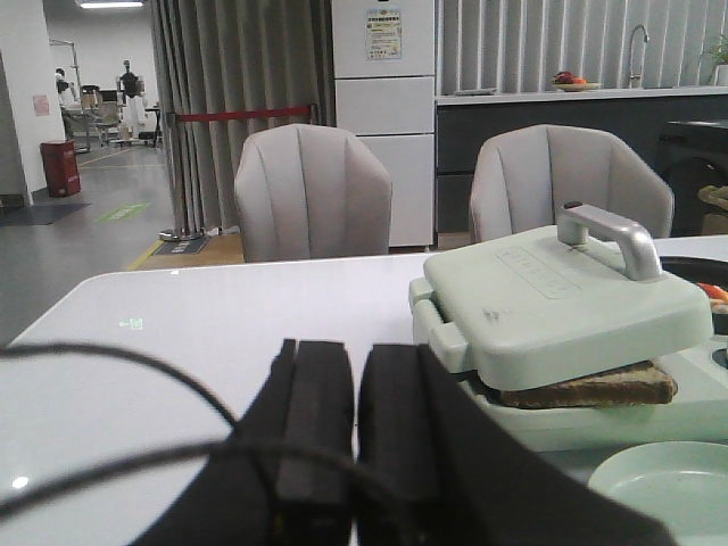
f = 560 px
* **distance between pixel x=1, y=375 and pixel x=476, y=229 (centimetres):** 100
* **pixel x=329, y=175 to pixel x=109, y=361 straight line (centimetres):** 124
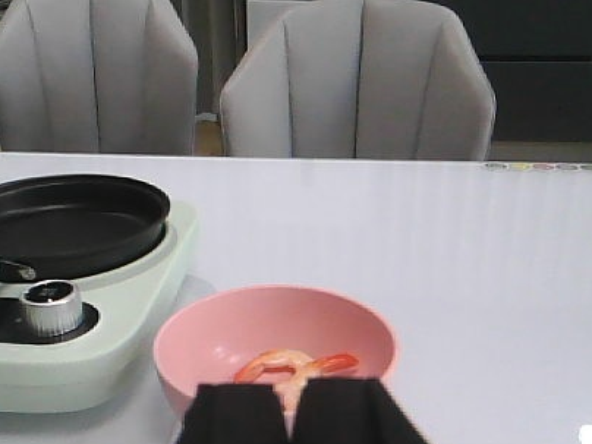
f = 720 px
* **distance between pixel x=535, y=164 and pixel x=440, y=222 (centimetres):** 23
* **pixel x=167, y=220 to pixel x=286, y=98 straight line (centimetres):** 82
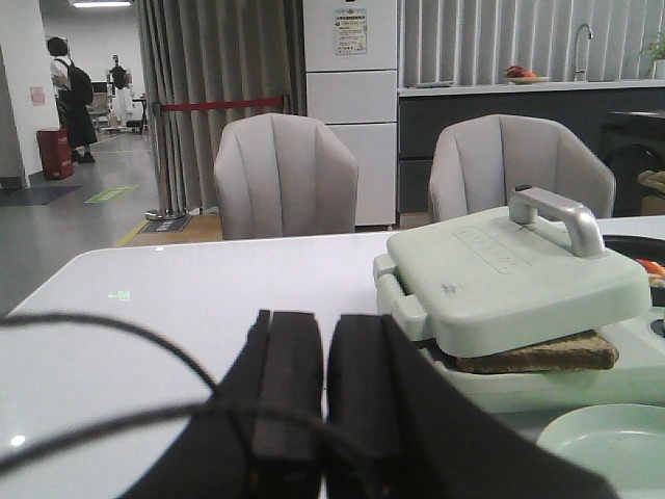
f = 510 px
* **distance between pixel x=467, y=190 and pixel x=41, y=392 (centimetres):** 116
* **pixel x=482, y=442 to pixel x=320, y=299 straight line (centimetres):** 60
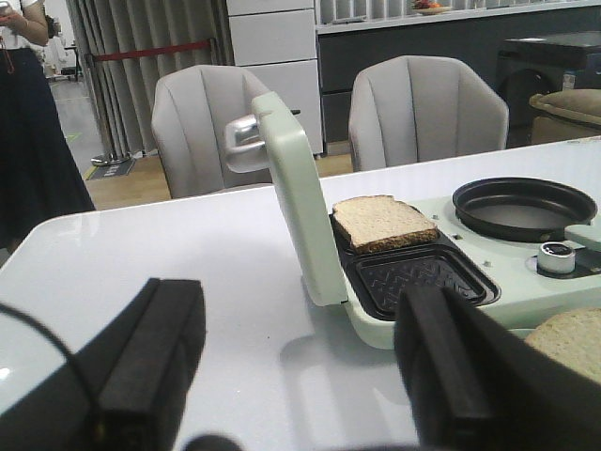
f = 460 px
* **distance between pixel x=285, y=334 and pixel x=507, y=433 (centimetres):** 45
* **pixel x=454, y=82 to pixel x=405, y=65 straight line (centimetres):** 16
